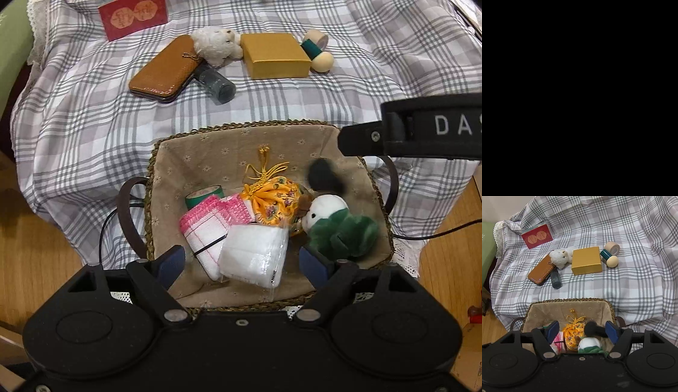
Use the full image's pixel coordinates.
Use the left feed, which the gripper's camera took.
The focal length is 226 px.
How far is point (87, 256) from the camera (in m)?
0.296
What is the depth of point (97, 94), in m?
0.269
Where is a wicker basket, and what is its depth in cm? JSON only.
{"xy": [229, 128], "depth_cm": 24.8}
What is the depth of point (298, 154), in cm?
28.3
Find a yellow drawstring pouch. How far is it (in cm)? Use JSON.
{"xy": [271, 202], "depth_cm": 25.9}
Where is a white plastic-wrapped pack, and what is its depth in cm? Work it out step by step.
Pixel: (253, 256)
Edge pixels: (246, 282), (259, 224)
Size in pixels = sqrt((259 - 246)**2 + (282 - 224)**2) = 59 px
Actual size ~ 4.8 cm
Depth = focal length * actual size / size in pixels = 226 * 4.8 / 59 = 18.4 cm
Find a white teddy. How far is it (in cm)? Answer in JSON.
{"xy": [217, 45], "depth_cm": 25.3}
